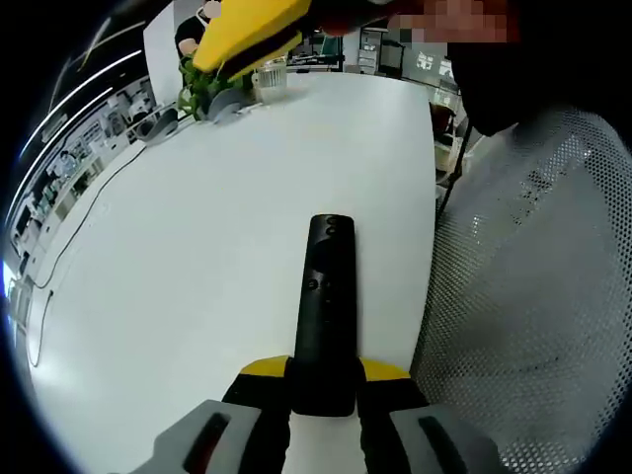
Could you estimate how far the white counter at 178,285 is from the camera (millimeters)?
152 mm.

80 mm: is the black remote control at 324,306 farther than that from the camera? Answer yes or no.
Yes.

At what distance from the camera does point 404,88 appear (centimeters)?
67.5 cm.

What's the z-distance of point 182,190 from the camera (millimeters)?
236 mm.

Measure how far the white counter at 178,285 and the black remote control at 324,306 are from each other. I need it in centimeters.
13.7 cm.

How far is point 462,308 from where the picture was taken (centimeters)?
12.7 cm.

